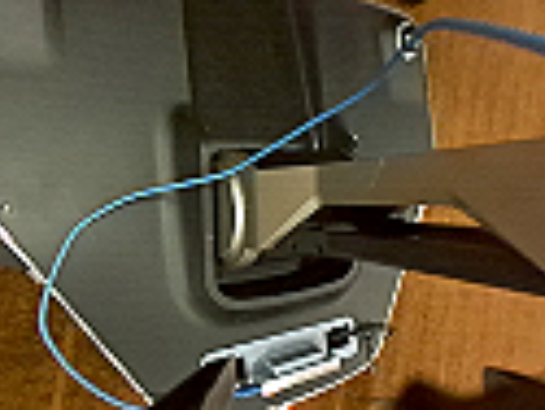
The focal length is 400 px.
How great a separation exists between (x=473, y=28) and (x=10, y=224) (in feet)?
1.271

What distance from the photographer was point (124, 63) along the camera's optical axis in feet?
1.351

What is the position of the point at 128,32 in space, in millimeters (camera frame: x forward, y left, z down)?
(417, 149, -179)

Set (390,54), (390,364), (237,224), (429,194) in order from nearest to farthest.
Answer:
(429,194), (237,224), (390,54), (390,364)

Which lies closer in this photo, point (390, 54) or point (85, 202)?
point (85, 202)

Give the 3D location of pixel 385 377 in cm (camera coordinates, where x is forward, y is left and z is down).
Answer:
(106.8, -31.0, 47.1)

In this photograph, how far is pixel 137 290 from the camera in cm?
39.7

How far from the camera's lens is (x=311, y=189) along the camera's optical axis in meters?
0.307

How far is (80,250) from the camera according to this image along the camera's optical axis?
378 millimetres

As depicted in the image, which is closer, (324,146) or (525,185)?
(525,185)

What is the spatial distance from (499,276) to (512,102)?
1330 millimetres

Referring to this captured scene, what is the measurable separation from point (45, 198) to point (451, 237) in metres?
0.346

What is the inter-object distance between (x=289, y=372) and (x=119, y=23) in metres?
0.421

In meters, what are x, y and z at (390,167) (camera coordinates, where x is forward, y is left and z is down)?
(0.246, -0.074, -0.023)

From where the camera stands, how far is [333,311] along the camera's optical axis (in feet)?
1.704

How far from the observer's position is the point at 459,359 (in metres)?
1.233

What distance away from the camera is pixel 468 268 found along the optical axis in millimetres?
216

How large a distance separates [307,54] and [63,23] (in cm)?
30.3

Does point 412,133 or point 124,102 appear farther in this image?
point 412,133

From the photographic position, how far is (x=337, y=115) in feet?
1.792

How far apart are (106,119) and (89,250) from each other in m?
0.130

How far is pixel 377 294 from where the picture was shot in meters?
0.562

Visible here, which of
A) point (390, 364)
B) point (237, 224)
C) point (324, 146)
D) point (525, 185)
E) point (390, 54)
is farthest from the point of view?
point (390, 364)
